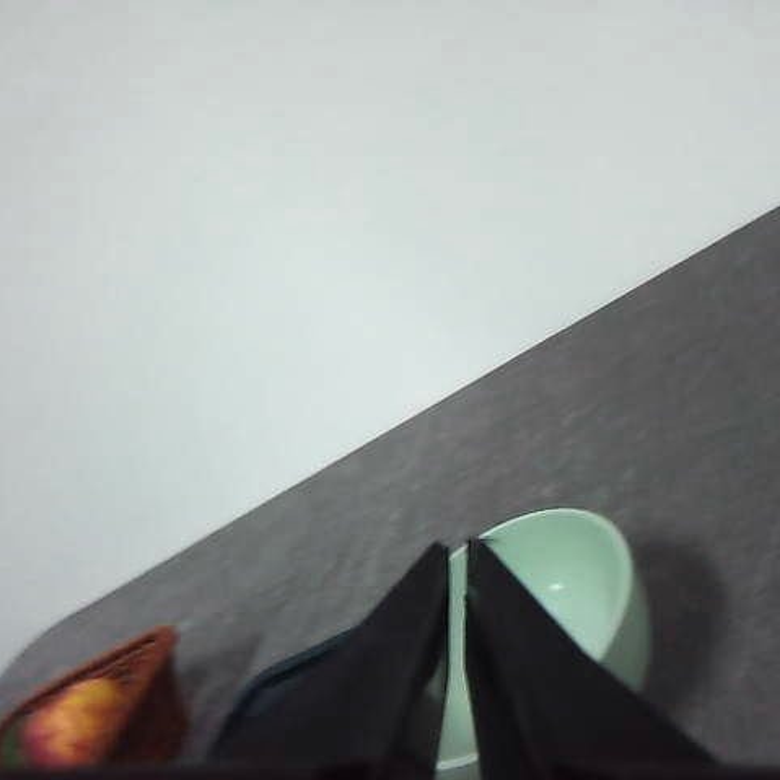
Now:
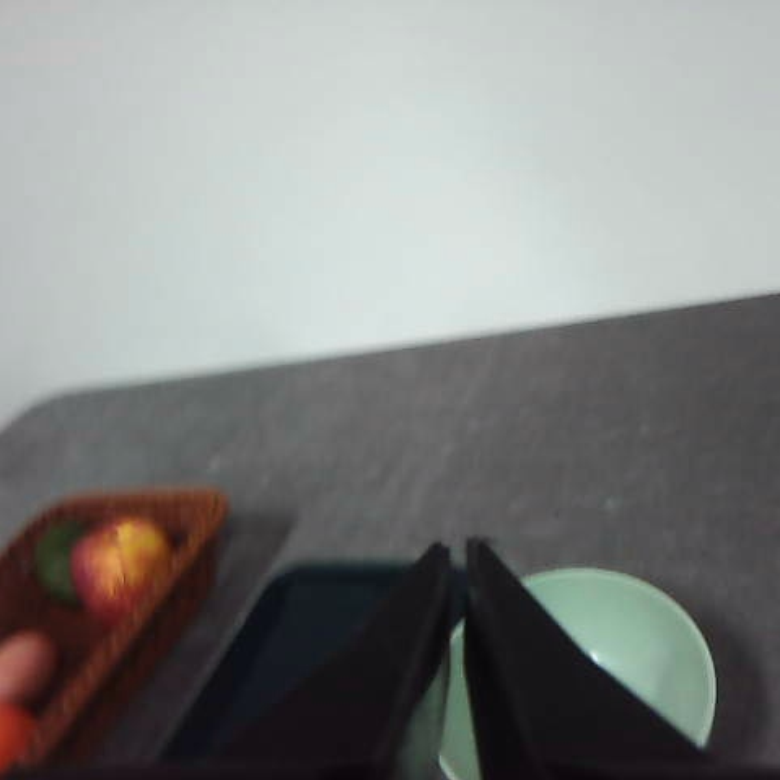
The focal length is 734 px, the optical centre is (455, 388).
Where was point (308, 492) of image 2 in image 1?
[271, 608]
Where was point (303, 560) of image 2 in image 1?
[269, 667]
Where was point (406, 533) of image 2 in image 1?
[363, 600]
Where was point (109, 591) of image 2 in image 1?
[64, 751]
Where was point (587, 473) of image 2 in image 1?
[521, 476]
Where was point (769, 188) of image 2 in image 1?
[607, 181]
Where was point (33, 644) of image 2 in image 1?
out of view
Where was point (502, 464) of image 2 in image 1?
[445, 505]
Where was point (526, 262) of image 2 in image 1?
[428, 330]
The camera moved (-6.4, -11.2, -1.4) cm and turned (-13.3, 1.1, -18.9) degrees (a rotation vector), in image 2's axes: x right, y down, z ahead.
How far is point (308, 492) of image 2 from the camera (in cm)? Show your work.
In image 1: (271, 608)
Lens distortion: small
Corrected for the turn = (271, 608) rotated by (13.3, -1.1, 18.9) degrees = (230, 364)
Disparity in y = 364 - 492 = -128 px
Pixels from centre = 364 - 388 = -24 px
Depth = (focal length · move down - pixels from centre · move ahead) / disparity = (734 · (-11.2) - (-24) · (-1.4)) / (-128) = (-8220.8 - 33.6) / (-128) = -8254.4 / (-128) = 64.5 cm
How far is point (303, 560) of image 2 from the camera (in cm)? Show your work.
In image 1: (269, 667)
Lens distortion: small
Corrected for the turn = (269, 667) rotated by (13.3, -1.1, 18.9) degrees = (213, 416)
Disparity in y = 416 - 560 = -144 px
Pixels from centre = 416 - 388 = 28 px
Depth = (focal length · move down - pixels from centre · move ahead) / disparity = (734 · (-11.2) - 28 · (-1.4)) / (-144) = (-8220.8 - (-39.2)) / (-144) = -8181.6 / (-144) = 56.8 cm
